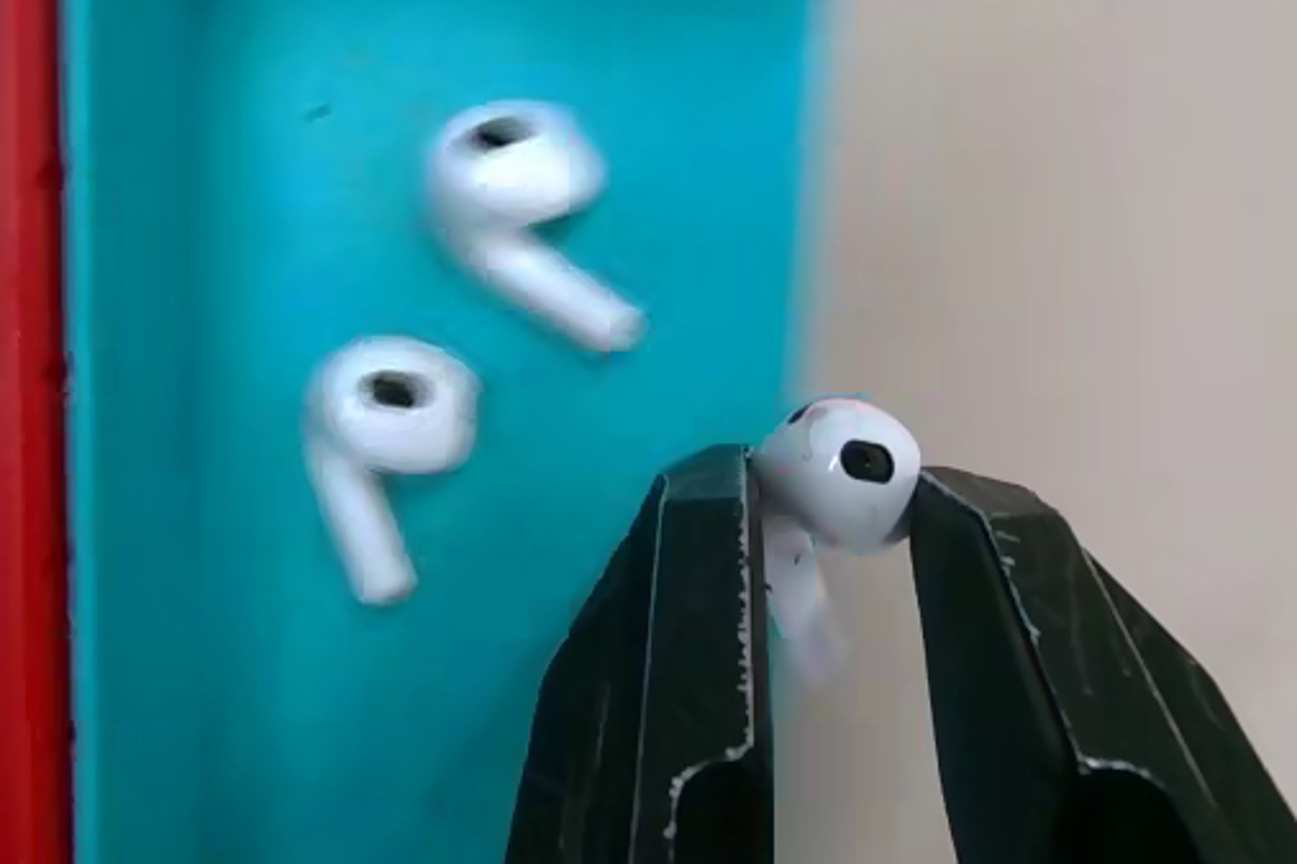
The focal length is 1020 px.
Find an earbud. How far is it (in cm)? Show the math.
Location: (508, 170)
Edges: (495, 102), (554, 323)
Span in pixels = √((554 - 495)² + (323 - 102)²) = 229 px
Actual span ≈ 2.7 cm
Distance from the camera = focal length · actual span / span in pixels = 1020 · 2.7 / 229 = 12.0 cm
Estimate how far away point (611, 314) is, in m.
0.127
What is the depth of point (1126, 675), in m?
0.068
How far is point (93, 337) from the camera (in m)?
0.091
